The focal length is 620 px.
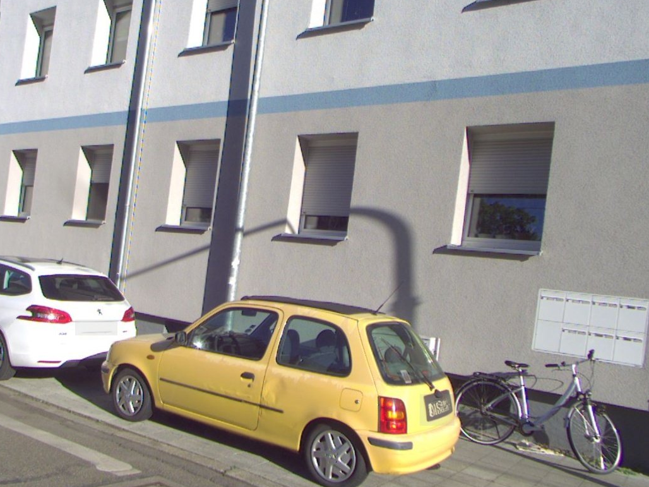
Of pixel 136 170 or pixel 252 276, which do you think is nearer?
pixel 252 276

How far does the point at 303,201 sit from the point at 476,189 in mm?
2589

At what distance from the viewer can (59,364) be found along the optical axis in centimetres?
678

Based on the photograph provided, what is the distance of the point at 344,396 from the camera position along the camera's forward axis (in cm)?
494

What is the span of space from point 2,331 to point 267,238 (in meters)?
4.16

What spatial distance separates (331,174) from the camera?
9677 mm

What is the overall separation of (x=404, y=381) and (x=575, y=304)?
3.35 metres

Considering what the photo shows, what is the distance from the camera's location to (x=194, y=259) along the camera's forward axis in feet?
33.9

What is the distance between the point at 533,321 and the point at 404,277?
163 cm

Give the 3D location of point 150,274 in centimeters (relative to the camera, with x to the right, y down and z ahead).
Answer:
(-310, 53, 1081)

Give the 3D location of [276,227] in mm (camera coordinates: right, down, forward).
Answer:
(-744, -237, 9611)

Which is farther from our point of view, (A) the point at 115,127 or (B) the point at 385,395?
(A) the point at 115,127

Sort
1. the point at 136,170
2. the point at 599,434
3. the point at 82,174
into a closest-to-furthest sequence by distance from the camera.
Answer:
the point at 599,434, the point at 136,170, the point at 82,174

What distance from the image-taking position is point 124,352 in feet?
20.3

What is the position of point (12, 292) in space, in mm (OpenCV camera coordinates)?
(-3854, 568, 7221)

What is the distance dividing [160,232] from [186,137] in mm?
1660

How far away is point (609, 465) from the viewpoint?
23.5ft

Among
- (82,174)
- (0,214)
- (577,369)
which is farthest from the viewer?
(0,214)

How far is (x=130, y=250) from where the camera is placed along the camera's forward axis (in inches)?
437

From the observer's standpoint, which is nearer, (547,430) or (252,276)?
(547,430)

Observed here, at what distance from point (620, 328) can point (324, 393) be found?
12.7ft

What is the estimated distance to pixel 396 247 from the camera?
8636 mm

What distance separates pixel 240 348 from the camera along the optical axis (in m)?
6.36
